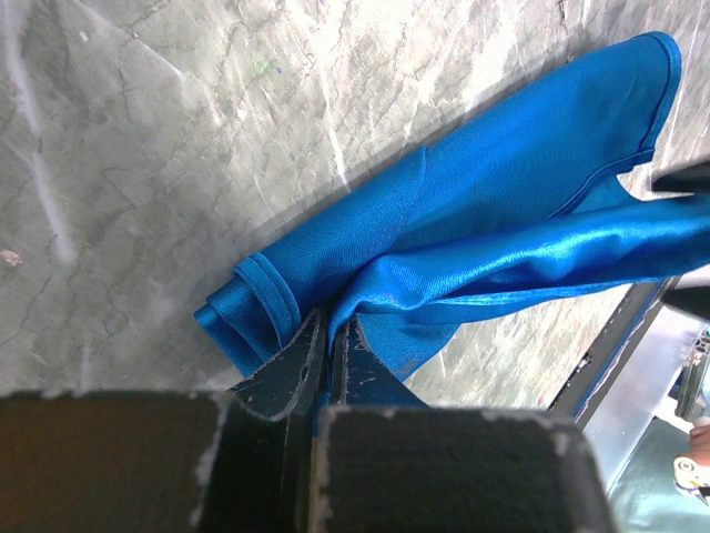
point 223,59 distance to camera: 105 mm
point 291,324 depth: 131 mm
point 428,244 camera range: 159 mm
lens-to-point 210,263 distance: 123 mm
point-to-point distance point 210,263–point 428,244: 77 mm
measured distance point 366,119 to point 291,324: 69 mm
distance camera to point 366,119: 139 mm
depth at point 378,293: 139 mm
